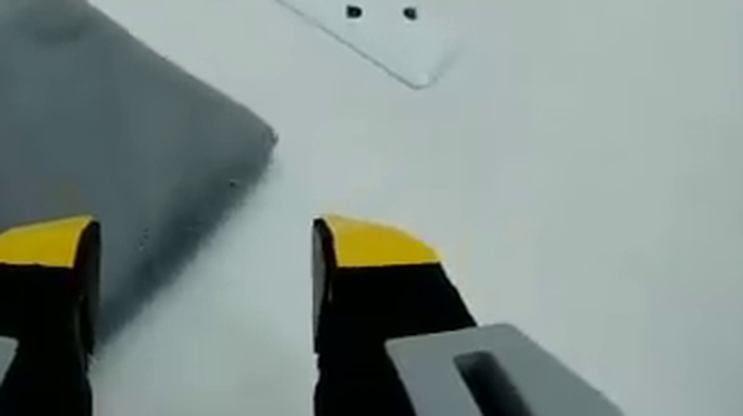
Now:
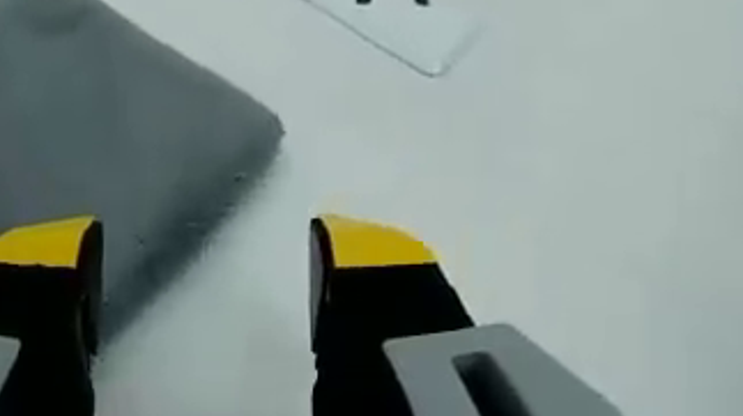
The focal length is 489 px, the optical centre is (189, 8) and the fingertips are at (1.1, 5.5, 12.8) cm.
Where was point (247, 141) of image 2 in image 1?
[242, 151]
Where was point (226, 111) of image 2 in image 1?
[223, 122]
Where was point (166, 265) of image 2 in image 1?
[163, 266]
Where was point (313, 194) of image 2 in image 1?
[308, 200]
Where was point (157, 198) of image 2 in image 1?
[156, 202]
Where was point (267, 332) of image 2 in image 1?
[262, 334]
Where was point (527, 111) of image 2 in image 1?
[511, 121]
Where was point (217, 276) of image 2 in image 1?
[212, 279]
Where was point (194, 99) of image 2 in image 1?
[192, 110]
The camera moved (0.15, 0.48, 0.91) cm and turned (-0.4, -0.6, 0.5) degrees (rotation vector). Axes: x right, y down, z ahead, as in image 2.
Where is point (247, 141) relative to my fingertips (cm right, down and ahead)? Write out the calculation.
In image 1: (242, 151)
Lens distortion: small
With the camera's turn undone = (242, 151) rotated by (0.4, 0.6, -0.5) degrees = (248, 147)
Shift in y = 147 − 141 = 6 px, too small to triangulate
Depth ≈ 20.3 cm
Right of the camera ≈ 2.5 cm
Down from the camera ≈ 5.7 cm
From the fingertips = (right, down, depth) − fingertips = (2.5, 5.7, 20.3) − (1.1, 5.5, 12.8) = (1.4, 0.2, 7.5) cm
Between the fingers? no
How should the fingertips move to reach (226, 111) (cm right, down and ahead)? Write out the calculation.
In image 1: (223, 122)
Lens distortion: small
With the camera's turn undone = (223, 122) rotated by (0.4, 0.6, -0.5) degrees = (229, 118)
Shift in y = 118 − 111 = 7 px, too small to triangulate
Depth ≈ 21.5 cm
Right of the camera = (x − centre x) × depth ÷ focal length = (226 − 189) × 21.5 ÷ 489 = 1.6 cm
Down from the camera = (y − centre y) × depth ÷ focal length = (111 − 8) × 21.5 ÷ 489 = 4.5 cm
From the fingertips = (right, down, depth) − fingertips = (1.6, 4.5, 21.5) − (1.1, 5.5, 12.8) = (0.5, -1.0, 8.7) cm
Between the fingers? no
